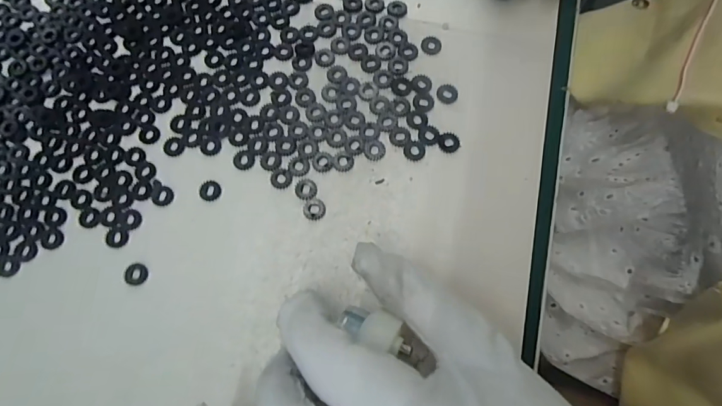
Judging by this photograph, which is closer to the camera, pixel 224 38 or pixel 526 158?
pixel 526 158

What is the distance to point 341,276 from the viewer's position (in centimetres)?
19.1

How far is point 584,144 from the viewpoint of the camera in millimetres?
286

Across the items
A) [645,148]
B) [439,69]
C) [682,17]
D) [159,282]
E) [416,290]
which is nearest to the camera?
[416,290]

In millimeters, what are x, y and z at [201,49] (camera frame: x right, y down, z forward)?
(-88, -84, 224)

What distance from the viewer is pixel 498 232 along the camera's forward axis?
0.195 metres

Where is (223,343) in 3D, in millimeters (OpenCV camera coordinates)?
(-62, 64, 185)

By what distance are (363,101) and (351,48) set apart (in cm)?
3.2

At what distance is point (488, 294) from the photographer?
182 mm

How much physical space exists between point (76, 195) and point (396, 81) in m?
0.172

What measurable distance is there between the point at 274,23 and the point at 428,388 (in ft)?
0.648

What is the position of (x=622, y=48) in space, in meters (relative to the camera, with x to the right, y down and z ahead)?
(0.191, -0.113, 0.298)

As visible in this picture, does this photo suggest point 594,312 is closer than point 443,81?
No

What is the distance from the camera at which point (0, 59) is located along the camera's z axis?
0.737ft

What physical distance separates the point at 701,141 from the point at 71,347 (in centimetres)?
31.0

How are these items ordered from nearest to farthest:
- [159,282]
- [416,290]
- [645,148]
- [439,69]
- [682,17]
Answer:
[416,290] → [159,282] → [439,69] → [645,148] → [682,17]

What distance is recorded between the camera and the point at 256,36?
225 mm

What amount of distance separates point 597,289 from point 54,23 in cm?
39.3

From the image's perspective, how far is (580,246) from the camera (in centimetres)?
30.6

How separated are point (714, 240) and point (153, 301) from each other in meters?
0.269

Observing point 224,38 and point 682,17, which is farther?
point 682,17

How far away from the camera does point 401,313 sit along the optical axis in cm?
15.8

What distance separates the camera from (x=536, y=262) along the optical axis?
0.191m
